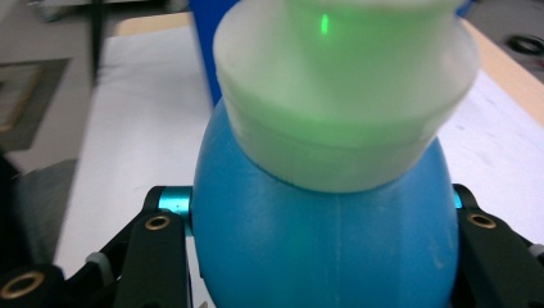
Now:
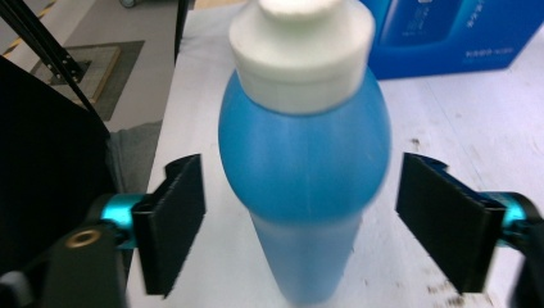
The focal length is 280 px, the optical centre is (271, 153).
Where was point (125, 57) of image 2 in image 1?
[46, 76]
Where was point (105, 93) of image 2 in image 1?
[24, 117]
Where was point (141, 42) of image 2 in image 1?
[66, 60]
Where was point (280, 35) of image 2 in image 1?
moved
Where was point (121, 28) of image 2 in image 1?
[41, 45]
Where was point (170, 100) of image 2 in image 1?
[87, 140]
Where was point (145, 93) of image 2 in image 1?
[74, 116]
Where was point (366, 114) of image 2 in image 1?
moved
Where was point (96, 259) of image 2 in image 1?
on the gripper
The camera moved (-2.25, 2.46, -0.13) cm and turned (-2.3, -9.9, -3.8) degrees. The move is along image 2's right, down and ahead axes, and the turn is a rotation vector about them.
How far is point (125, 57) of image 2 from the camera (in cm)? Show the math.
Same point in image 1: (46, 76)
Lens distortion: small
Corrected for the turn = (46, 76) rotated by (2.3, 9.9, 3.8) degrees = (120, 61)
Parallax in x = 120 - 125 = -5 px, too small to triangulate
Depth by eye ~ 144.3 cm
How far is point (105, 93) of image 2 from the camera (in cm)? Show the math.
Same point in image 1: (24, 117)
Lens distortion: small
Corrected for the turn = (24, 117) rotated by (2.3, 9.9, 3.8) degrees = (101, 98)
Parallax in y = 98 - 93 = 5 px, too small to triangulate
Depth by eye ~ 129.1 cm
